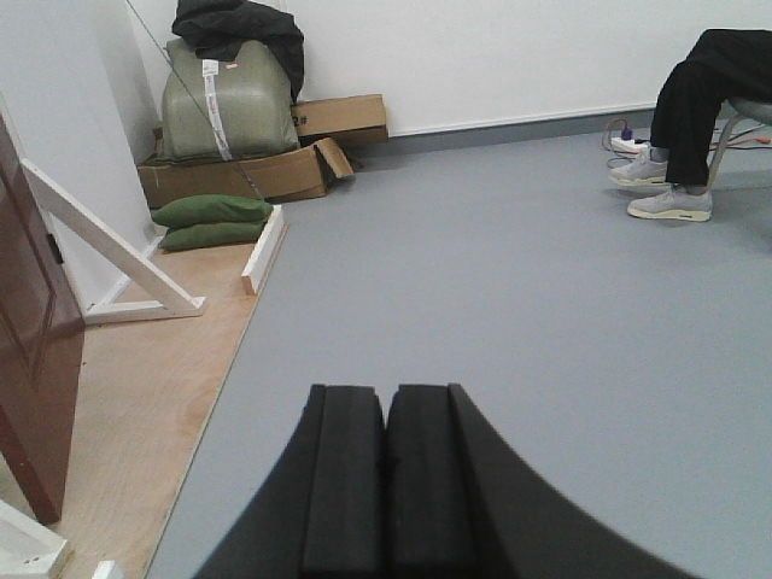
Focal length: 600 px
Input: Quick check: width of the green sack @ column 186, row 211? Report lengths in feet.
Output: 0.4
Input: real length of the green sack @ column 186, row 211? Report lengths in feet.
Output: 1.6
